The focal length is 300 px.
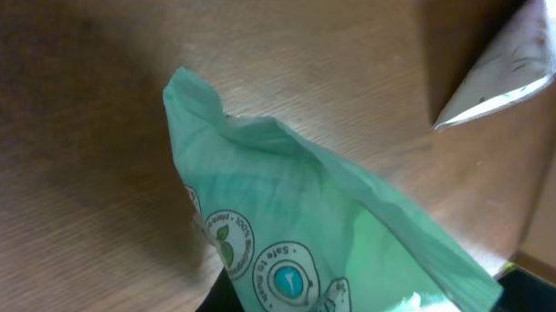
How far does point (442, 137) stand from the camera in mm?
248

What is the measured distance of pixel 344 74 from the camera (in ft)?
0.53

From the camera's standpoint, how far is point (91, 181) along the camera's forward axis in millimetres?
105

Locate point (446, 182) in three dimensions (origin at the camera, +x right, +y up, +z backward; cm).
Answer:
(16.1, -2.6, -28.3)

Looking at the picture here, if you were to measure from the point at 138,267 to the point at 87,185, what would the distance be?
0.145ft

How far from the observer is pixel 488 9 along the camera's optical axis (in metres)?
0.23

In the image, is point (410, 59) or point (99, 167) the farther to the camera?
point (410, 59)

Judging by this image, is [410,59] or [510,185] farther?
[510,185]

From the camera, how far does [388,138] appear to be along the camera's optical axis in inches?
7.99

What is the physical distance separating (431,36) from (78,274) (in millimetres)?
233

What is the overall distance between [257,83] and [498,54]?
0.603 ft

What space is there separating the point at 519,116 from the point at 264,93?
1.145 feet

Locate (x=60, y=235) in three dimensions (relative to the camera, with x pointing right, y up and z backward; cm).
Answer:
(-7.8, -2.9, -10.5)

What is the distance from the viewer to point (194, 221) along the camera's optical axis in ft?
0.44

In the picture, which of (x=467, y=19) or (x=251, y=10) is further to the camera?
(x=467, y=19)

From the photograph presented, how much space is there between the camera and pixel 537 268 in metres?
0.57

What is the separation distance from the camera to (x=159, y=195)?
0.400ft

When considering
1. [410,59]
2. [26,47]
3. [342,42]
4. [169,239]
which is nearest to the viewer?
[26,47]

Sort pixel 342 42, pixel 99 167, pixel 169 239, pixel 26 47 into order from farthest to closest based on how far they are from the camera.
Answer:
1. pixel 342 42
2. pixel 169 239
3. pixel 99 167
4. pixel 26 47

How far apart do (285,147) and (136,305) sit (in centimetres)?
10.4

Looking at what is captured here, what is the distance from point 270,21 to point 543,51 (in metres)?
0.18

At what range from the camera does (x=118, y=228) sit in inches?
4.58

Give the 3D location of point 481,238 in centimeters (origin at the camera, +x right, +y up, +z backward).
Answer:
(27.9, -11.3, -40.8)
